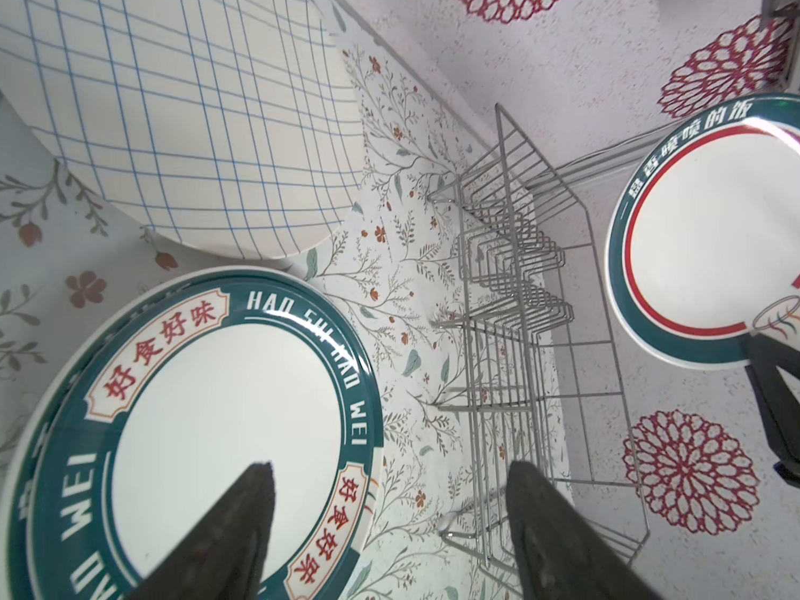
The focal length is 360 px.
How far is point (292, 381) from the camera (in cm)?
24.4
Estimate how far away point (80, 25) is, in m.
0.190
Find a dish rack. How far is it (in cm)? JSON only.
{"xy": [540, 396], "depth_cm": 54.9}
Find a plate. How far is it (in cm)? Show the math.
Pixel: (746, 220)
Edge pixels: (690, 118), (792, 341)
Size in the image = sqrt((792 - 690)^2 + (341 - 118)^2) = 245 px
Actual size: about 16.3 cm
Depth = focal length * actual size / size in the image = 360 * 16.3 / 245 = 24.0 cm
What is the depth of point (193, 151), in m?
0.225
